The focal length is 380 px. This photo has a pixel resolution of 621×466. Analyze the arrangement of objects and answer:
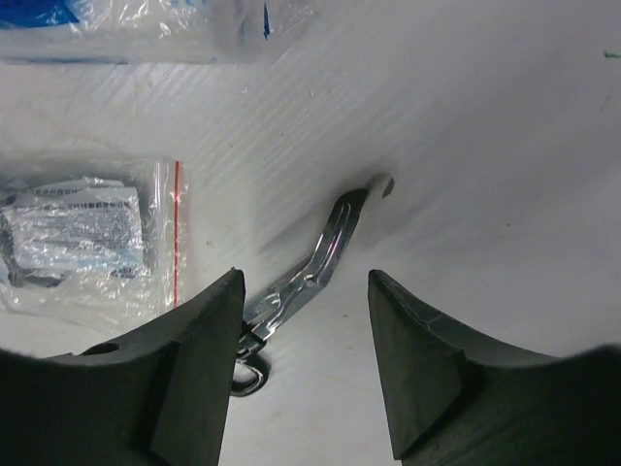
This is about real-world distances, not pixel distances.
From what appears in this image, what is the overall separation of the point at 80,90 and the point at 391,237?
0.13 metres

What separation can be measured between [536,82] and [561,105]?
0.01 m

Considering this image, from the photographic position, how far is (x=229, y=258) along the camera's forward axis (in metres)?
0.17

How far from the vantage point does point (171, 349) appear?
0.244 feet

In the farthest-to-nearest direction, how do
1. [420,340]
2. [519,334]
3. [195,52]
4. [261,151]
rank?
[519,334]
[261,151]
[195,52]
[420,340]

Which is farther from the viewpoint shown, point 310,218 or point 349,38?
point 310,218

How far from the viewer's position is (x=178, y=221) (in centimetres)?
16.0

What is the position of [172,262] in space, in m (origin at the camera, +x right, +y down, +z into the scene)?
(-0.062, 0.013, 0.170)

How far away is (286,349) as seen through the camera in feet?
0.63

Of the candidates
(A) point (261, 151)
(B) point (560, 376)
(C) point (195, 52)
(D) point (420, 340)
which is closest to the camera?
(B) point (560, 376)

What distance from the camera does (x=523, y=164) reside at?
0.14 metres

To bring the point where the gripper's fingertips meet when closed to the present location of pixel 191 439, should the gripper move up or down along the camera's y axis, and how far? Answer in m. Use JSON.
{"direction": "down", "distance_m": 0.029}

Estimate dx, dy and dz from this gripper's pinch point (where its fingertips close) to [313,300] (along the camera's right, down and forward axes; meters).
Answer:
(0.003, 0.014, 0.025)

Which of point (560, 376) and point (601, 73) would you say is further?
point (601, 73)

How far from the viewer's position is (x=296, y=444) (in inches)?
9.04

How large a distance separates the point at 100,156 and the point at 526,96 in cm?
15.8

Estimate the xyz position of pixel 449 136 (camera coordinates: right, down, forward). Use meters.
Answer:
(0.049, -0.035, 0.134)

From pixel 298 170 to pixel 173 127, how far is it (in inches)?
1.95

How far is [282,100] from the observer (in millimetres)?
133

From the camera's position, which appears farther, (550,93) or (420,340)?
(550,93)

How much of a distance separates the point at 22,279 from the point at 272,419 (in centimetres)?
14.8

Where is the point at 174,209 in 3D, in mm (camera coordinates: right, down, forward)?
(-57, -10, 157)

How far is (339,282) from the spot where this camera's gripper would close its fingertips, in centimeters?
2.5

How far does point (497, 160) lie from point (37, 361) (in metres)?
0.14

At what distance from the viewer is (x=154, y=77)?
0.13m

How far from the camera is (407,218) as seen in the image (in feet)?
0.49

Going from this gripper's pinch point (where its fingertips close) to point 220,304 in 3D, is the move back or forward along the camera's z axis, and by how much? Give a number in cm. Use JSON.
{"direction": "back", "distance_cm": 4.0}
